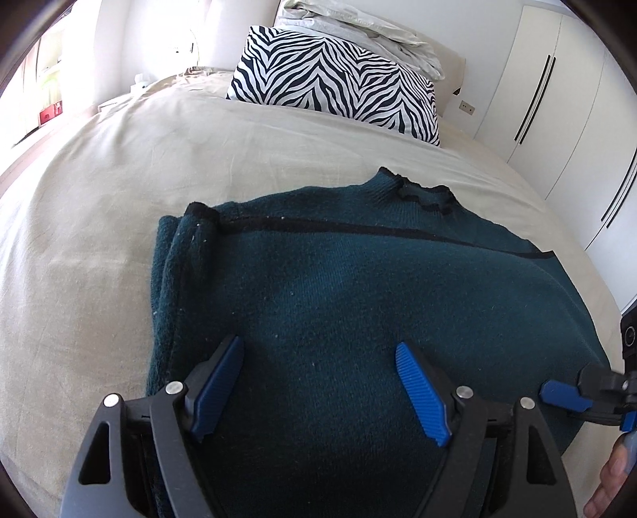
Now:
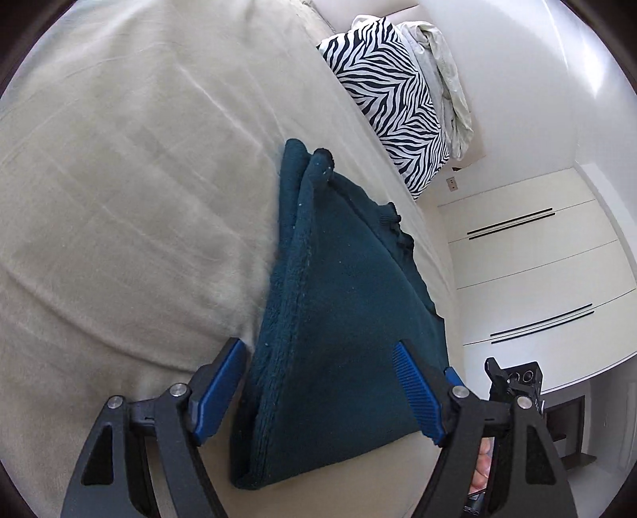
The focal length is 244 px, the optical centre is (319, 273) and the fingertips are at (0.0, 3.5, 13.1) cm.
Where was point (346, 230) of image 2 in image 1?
[283, 273]
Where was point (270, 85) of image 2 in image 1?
[143, 182]
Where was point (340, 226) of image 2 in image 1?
[268, 276]
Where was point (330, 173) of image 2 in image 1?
[206, 227]
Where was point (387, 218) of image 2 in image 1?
[383, 191]
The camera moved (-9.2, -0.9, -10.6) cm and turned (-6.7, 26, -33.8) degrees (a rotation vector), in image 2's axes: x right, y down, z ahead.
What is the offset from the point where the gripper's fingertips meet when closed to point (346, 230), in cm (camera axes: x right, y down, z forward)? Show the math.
Match in image 1: (283, 273)
Lens distortion: small
Corrected for the turn = (283, 273) rotated by (6.7, -26, 33.8) degrees = (176, 182)
Parallax in x = 176 - 346 = -170 px
Pixels from centre = 176 - 319 = -143 px
Depth = (focal length * move right - pixels from centre * move ahead) / parallax = (244 * (-9.2) - (-143) * (-10.6)) / (-170) = (-2244.8 - 1515.8) / (-170) = -3760.6 / (-170) = 22.1 cm
Right of the camera = (x - centre x) * depth / focal length = (346 - 319) * 22.1 / 244 = 2.4 cm
Down from the camera = (y - centre y) * depth / focal length = (230 - 273) * 22.1 / 244 = -3.9 cm
From the fingertips = (right, down, depth) - fingertips = (2.4, -3.9, 22.1) - (0.0, 3.5, 13.1) = (2.4, -7.4, 9.0) cm
Between the fingers? no
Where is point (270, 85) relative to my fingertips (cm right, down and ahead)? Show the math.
Match in image 1: (143, 182)
Lens distortion: too large to triangulate
Depth: about 18.9 cm
Right of the camera: about -5.0 cm
Down from the camera: about -19.0 cm
From the fingertips = (right, down, depth) - fingertips = (-5.0, -19.0, 18.9) - (0.0, 3.5, 13.1) = (-5.0, -22.5, 5.8) cm
Between the fingers? no
